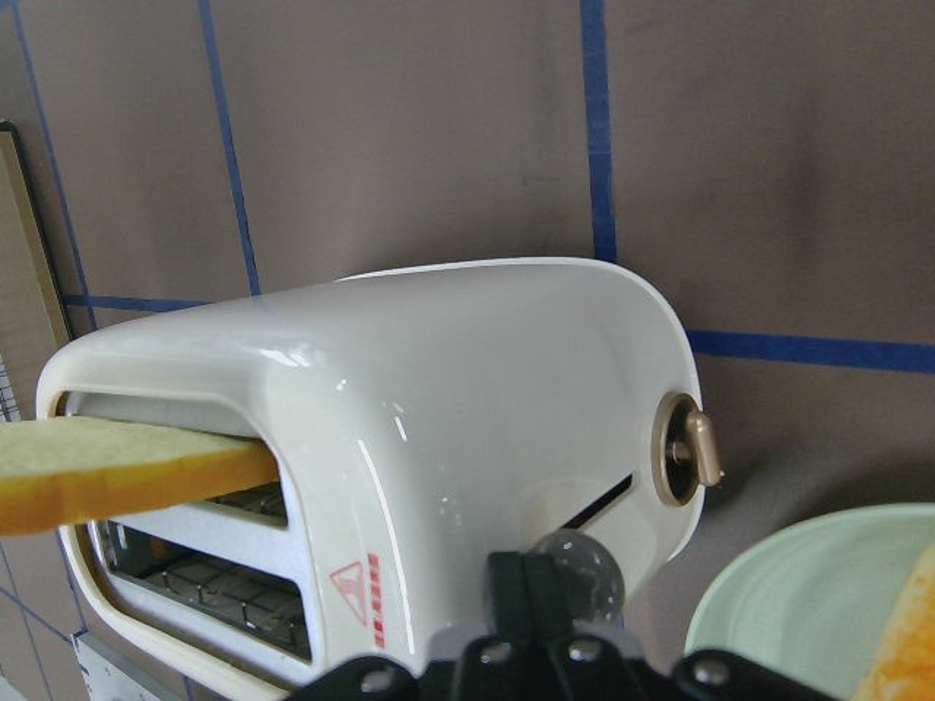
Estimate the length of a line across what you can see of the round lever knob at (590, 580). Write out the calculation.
Real span ≈ 2.3 cm
Edges: (557, 531), (616, 618)
Apparent span = √((616 - 557)² + (618 - 531)²) = 105 px
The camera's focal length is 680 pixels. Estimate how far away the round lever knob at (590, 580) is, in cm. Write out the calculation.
Depth = focal length × real span / apparent span = 680 × 2.3 / 105 = 14.9 cm
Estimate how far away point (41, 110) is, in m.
0.539
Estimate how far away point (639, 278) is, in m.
0.258
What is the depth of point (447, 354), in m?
0.174
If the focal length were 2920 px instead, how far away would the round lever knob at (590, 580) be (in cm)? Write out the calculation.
Depth = focal length × real span / apparent span = 2920 × 2.3 / 105 = 64.0 cm
